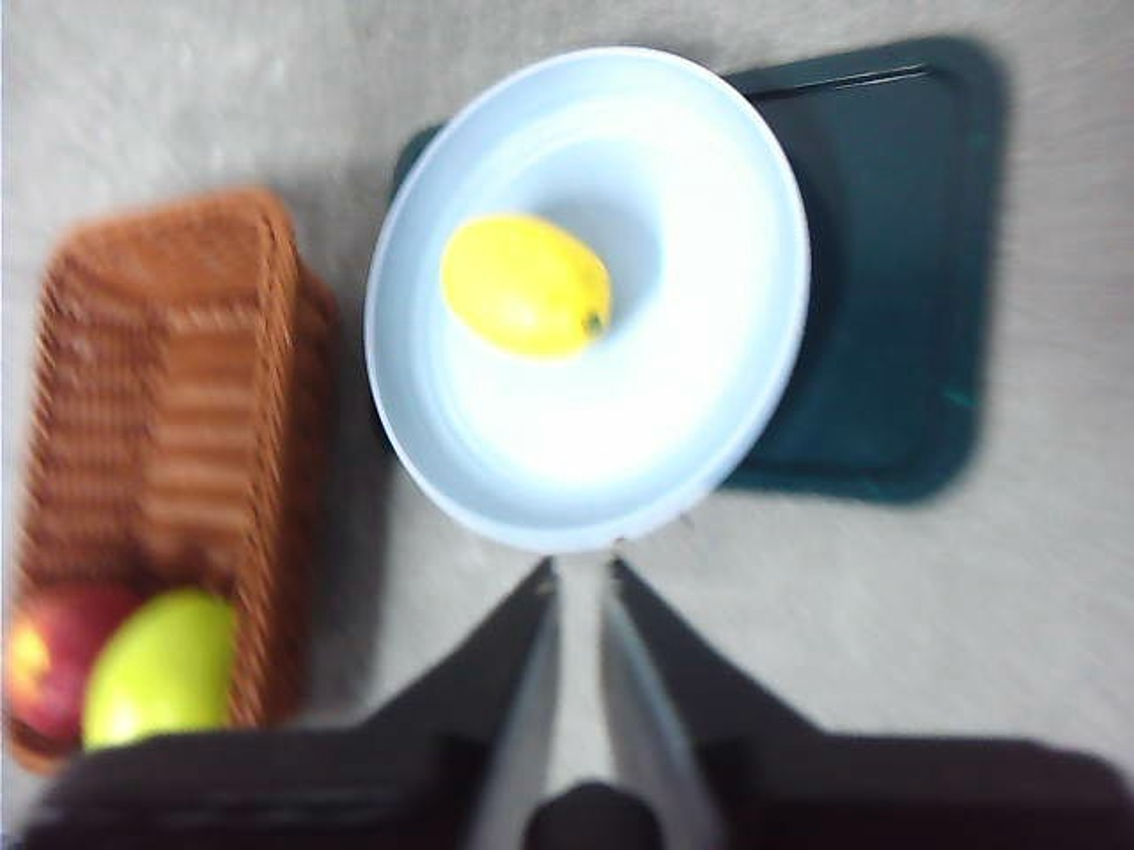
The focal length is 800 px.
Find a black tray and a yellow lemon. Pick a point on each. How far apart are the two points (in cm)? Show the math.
Black tray: pixel (886, 266), depth ≈ 27.8 cm
Yellow lemon: pixel (523, 285), depth ≈ 28.4 cm
Gap across the image ≈ 12.6 cm
Depth gap = 28.4 − 27.8 = 0.6 cm
Distance = √(gap across the image² + depth gap²) = √(12.6² + 0.6²) = 12.6 cm
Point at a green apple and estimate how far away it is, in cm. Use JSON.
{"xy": [158, 673], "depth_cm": 33.8}
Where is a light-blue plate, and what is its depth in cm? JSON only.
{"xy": [674, 356], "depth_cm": 30.9}
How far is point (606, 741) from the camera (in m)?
0.322
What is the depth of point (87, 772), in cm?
5.4
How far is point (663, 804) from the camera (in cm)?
8.7
